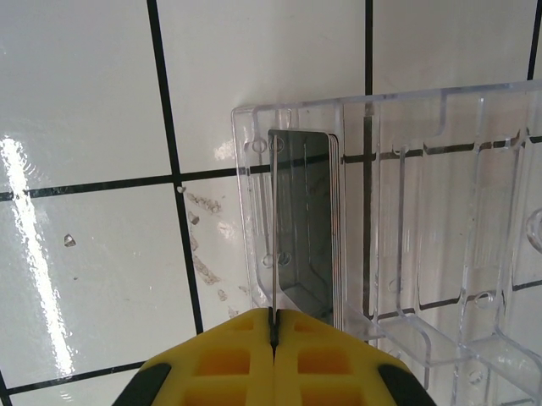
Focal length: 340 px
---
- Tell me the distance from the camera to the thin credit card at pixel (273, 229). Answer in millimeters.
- 176 mm
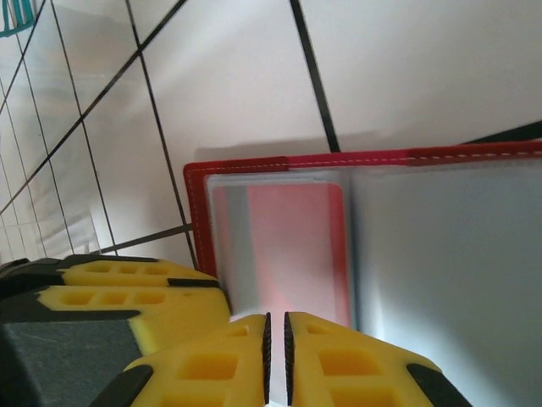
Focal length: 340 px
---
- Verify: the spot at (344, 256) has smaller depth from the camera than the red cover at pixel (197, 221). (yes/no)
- yes
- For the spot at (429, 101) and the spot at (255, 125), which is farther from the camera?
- the spot at (255, 125)
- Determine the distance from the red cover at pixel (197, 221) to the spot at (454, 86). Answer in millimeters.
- 118 mm
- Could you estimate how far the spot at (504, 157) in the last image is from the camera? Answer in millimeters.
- 81 mm
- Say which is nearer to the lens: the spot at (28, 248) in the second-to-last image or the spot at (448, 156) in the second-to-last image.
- the spot at (28, 248) in the second-to-last image
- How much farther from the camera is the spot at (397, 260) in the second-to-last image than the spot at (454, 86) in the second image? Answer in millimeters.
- 114 mm
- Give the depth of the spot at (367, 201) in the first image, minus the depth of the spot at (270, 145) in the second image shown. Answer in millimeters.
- 55 mm
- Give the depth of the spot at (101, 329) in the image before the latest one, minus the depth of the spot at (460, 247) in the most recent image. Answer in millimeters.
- 81 mm
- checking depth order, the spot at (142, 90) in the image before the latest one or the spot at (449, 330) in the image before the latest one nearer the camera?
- the spot at (142, 90) in the image before the latest one
